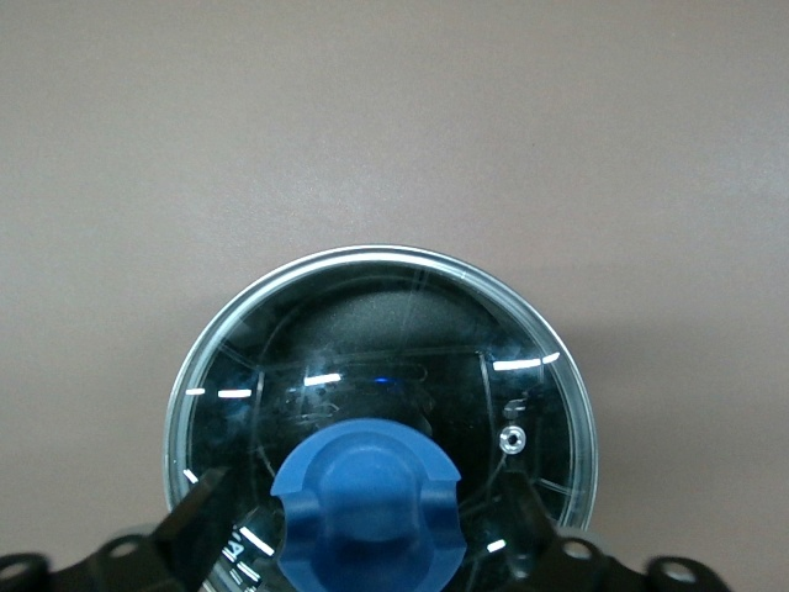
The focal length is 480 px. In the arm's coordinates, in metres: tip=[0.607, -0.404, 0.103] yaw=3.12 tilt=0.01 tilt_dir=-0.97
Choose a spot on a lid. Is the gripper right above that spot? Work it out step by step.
Lid: pixel (381, 407)
Spot straight below the gripper: (368, 482)
Error right in the picture ≈ 0.003 m
Error up in the picture ≈ 0.014 m
Picture right, in the arm's axes = (cos(yaw), sin(yaw)) = (cos(3.12), sin(3.12)) = (-1.000, 0.022)
Picture up, in the arm's axes = (-sin(yaw), cos(yaw)) = (-0.022, -1.000)
Move = error right × picture right + error up × picture up = 0.003 × (-1.000, 0.022) + 0.014 × (-0.022, -1.000) = (-0.003, -0.014) m
New position = tip + move = (0.607, -0.404) + (-0.003, -0.014) = (0.604, -0.418) m
Distance to move = √((-0.003)² + (-0.014)²) = 0.014 m
Lined up (within 0.02 m)? 0.014 < 0.02, so yes
